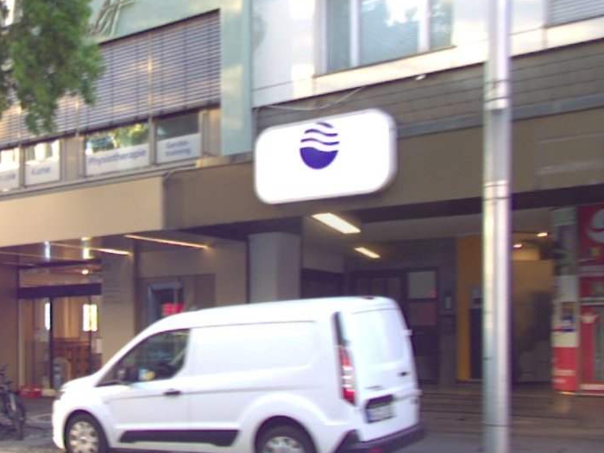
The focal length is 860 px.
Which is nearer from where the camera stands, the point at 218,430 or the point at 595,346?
the point at 218,430

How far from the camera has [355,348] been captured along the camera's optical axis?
8417 millimetres

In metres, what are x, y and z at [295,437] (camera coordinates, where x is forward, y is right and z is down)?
(8.43, -0.06, 1.97)

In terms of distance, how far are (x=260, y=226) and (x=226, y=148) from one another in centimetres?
169

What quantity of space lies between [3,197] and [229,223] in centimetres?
720

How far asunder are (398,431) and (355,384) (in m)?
0.81

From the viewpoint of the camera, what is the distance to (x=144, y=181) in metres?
12.9

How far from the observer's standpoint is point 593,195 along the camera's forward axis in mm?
12685

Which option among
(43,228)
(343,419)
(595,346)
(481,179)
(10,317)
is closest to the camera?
(343,419)

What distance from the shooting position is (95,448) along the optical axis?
31.4 ft

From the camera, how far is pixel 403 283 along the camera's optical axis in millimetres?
16731

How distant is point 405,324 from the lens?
9.51m

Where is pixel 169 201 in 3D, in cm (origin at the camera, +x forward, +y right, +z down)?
(1277, -194, -38)

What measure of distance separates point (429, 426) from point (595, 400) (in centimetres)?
411

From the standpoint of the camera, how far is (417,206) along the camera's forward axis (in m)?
12.6

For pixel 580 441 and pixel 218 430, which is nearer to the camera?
pixel 218 430

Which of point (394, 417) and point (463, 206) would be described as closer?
point (394, 417)

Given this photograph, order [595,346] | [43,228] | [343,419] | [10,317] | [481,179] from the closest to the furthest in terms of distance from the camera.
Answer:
1. [343,419]
2. [481,179]
3. [595,346]
4. [43,228]
5. [10,317]

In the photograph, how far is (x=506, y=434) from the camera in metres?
11.8

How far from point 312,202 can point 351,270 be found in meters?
5.50

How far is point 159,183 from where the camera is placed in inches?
501

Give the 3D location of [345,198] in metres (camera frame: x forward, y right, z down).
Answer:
(11.62, 0.50, -0.34)

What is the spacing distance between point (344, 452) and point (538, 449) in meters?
3.34
